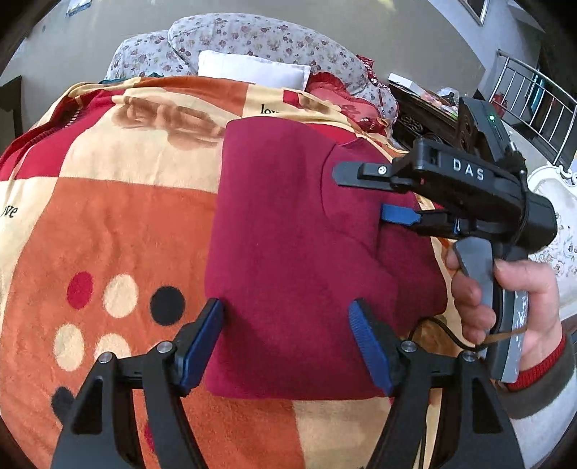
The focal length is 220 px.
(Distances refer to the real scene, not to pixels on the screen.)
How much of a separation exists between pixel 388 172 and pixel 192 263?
160 mm

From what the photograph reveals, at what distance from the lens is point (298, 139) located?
0.668 ft

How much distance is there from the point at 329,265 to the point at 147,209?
0.555ft

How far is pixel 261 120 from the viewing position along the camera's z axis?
8.39 inches

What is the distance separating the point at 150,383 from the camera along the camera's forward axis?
0.05 m

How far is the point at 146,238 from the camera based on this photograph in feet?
0.54

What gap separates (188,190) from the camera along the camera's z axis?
196 millimetres

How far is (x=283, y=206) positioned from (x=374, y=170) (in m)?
0.07

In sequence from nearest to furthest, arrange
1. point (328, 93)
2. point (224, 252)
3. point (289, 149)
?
point (224, 252) → point (289, 149) → point (328, 93)

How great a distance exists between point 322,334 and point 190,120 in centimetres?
30.7

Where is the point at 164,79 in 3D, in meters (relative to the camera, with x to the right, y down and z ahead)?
(-0.254, -0.324, 0.322)

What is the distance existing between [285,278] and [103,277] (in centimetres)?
14.7

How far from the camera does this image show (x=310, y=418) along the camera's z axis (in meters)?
0.11

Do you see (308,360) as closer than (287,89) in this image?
Yes

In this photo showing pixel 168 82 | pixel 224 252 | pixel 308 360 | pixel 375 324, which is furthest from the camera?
pixel 168 82

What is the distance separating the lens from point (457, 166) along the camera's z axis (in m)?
0.09

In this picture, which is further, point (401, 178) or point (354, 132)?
point (354, 132)

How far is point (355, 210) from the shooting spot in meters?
0.18

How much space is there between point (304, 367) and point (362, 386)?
0.04 metres

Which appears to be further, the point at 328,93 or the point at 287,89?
the point at 328,93

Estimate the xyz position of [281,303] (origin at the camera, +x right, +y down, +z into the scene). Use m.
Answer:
(-0.004, 0.041, 0.128)

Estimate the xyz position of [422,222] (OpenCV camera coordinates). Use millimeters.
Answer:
(124, -12, 179)

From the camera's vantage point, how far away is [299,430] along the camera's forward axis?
0.346 ft
